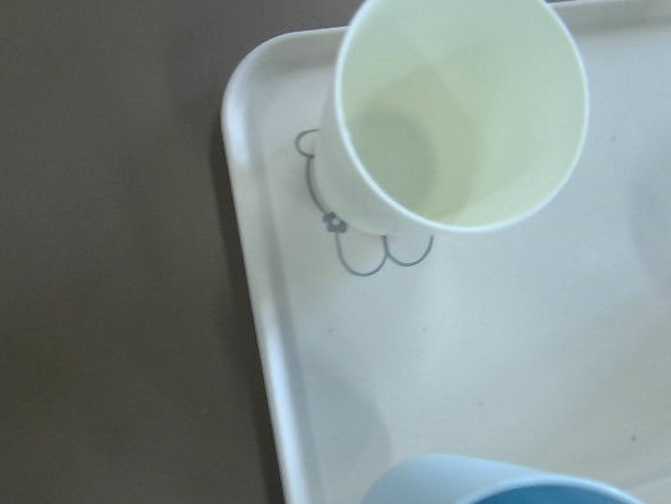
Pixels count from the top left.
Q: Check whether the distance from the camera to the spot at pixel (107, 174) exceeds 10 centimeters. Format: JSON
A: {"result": true}
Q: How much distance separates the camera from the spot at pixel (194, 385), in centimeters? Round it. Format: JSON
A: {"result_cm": 23}
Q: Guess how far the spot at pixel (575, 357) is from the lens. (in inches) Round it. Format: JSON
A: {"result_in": 10}
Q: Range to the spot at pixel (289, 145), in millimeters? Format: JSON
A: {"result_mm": 242}
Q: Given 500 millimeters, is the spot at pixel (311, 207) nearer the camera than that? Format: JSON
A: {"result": true}
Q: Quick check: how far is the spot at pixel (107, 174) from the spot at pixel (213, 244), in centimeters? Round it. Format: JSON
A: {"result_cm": 5}
